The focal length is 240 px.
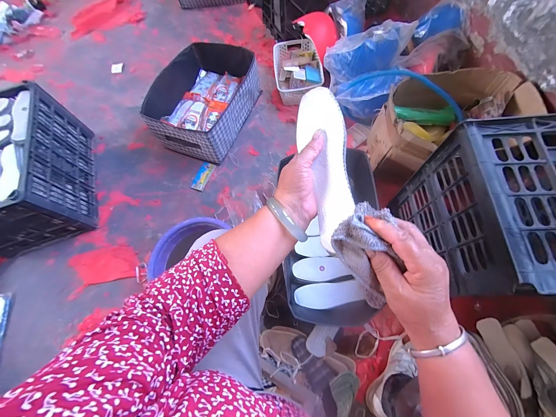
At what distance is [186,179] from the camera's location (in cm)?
95.4

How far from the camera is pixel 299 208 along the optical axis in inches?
12.30

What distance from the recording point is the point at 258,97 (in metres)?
1.103

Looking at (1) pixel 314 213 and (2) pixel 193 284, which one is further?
(1) pixel 314 213

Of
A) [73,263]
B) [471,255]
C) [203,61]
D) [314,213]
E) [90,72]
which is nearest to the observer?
[314,213]

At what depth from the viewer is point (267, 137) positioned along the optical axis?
102.0 cm

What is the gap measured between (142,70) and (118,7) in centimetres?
54.1

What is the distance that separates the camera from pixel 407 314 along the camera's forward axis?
9.32 inches

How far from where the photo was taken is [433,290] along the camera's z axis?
22.6 cm

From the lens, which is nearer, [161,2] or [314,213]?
[314,213]

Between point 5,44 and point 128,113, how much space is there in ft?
3.679

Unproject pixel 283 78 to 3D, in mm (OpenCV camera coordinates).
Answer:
(25, -582, 1071)

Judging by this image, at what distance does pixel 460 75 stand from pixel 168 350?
0.960 metres

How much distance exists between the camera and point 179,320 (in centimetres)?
25.2

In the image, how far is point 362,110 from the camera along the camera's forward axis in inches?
35.13

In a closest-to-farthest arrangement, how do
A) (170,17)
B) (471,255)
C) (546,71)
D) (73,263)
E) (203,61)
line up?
1. (471,255)
2. (546,71)
3. (73,263)
4. (203,61)
5. (170,17)

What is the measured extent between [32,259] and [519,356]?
5.295ft

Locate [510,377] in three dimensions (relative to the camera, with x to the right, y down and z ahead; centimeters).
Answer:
(60.1, 43.7, 62.3)

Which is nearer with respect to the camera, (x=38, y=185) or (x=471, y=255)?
(x=471, y=255)

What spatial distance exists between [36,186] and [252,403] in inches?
34.95

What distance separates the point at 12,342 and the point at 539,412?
63.08 inches

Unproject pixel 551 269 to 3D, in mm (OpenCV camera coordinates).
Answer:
(366, 81, 322)

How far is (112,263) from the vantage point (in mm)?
888
